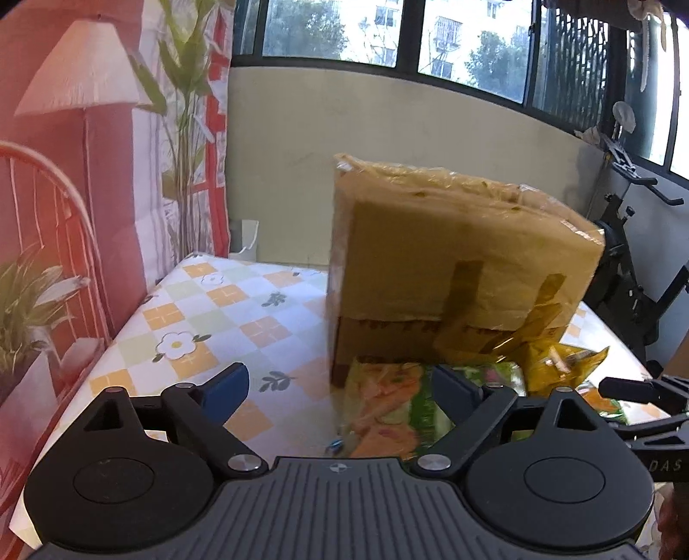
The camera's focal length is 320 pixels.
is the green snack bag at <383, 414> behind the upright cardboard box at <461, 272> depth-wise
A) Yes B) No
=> B
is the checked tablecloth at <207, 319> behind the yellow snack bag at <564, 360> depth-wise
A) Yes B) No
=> A
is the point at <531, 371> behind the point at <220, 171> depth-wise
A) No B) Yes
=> A
